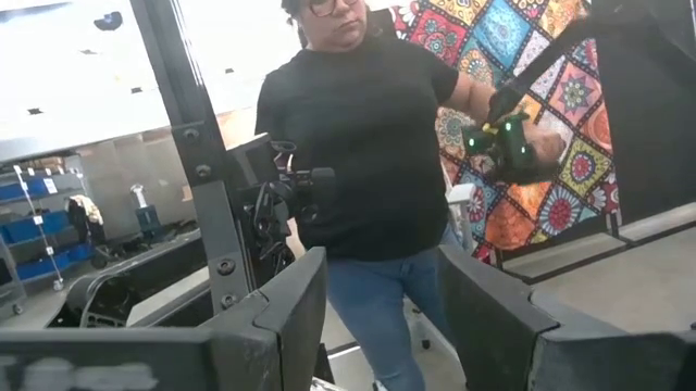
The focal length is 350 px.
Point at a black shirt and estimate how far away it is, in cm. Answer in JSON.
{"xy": [349, 103], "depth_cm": 72.8}
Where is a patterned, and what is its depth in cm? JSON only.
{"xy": [486, 34], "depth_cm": 197.4}
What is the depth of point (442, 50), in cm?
194.5
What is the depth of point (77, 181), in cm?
484.3
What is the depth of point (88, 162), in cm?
481.5
